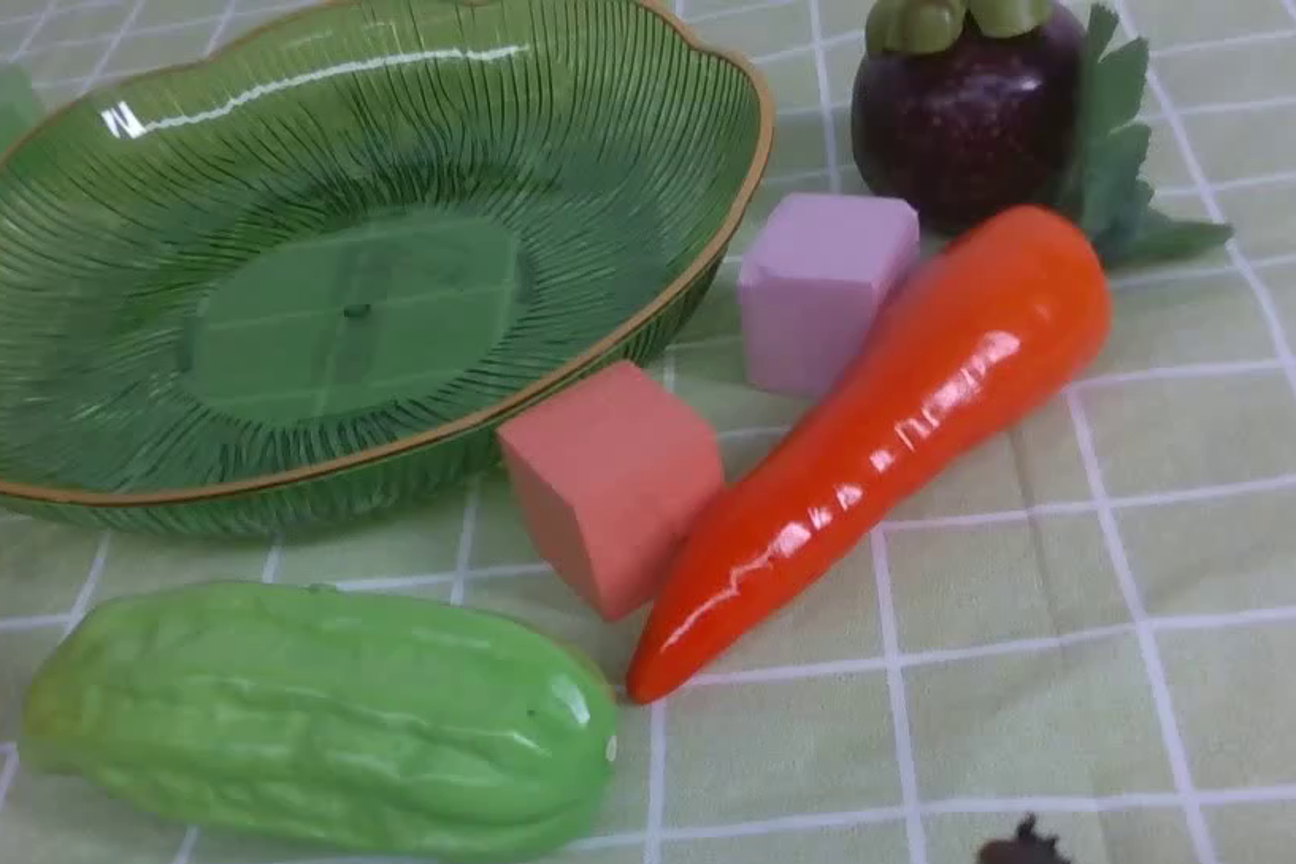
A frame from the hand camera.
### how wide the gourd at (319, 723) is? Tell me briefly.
The gourd at (319, 723): about 4.7 cm.

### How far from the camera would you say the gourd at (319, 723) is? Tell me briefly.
25.2 cm from the camera.

